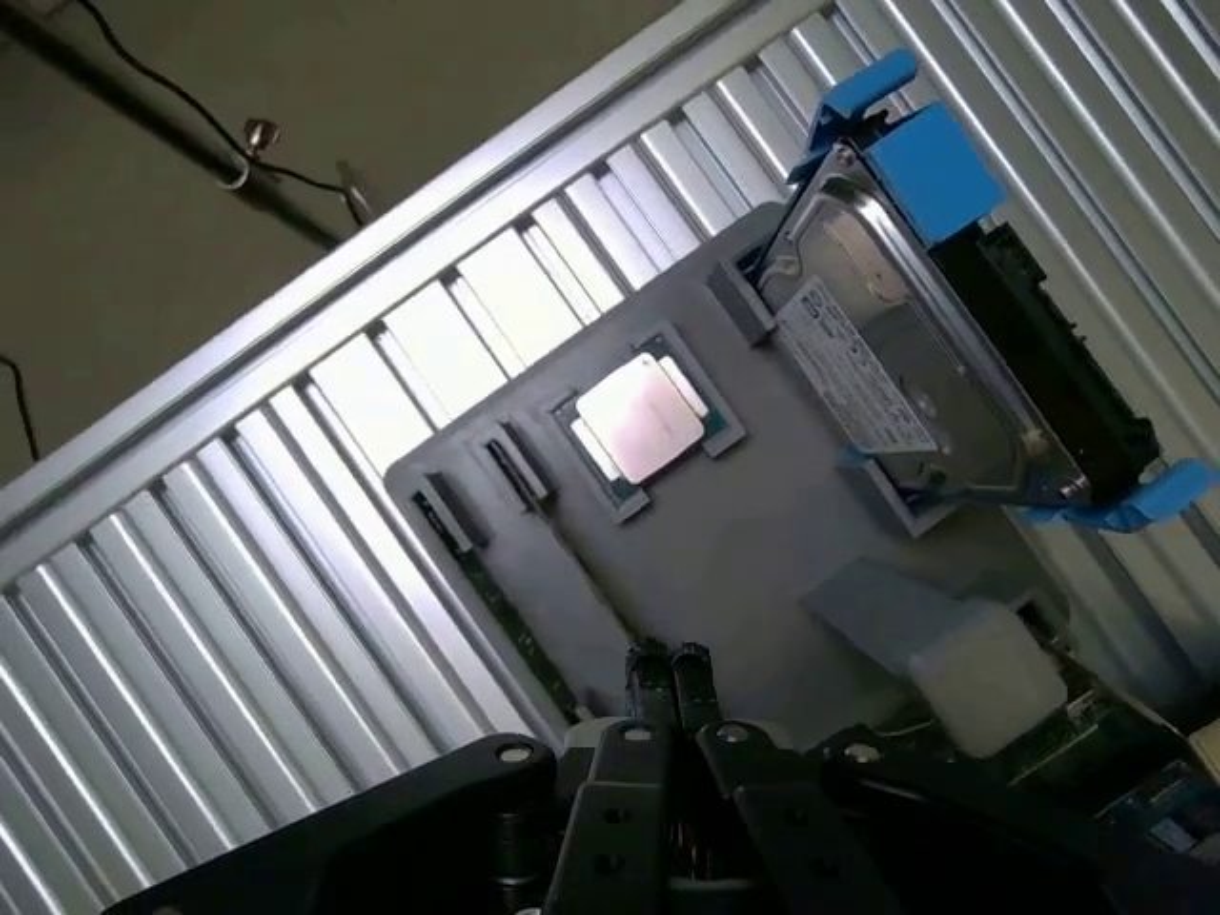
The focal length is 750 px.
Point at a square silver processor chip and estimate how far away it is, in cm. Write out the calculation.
Location: (641, 414)
Endpoints: (590, 456), (689, 382)
Size in the image = sqrt((689 - 590)**2 + (456 - 382)**2) = 124 px
Real size ~ 4.9 cm
Distance = focal length * real size / size in the image = 750 * 4.9 / 124 = 29.6 cm
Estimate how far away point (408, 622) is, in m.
0.325
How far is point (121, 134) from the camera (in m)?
1.117
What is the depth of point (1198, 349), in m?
0.314
